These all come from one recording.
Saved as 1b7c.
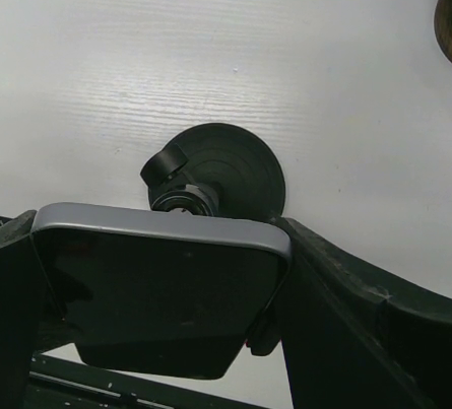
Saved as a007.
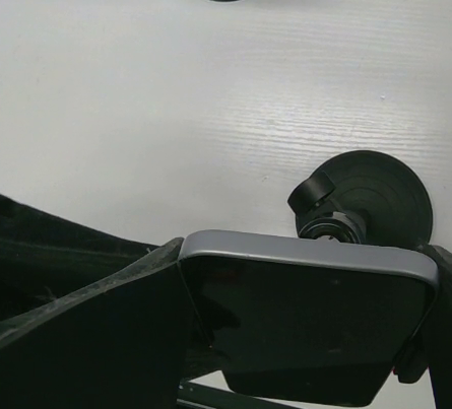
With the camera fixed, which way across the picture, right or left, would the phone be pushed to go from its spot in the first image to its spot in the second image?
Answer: right
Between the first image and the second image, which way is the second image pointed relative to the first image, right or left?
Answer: left
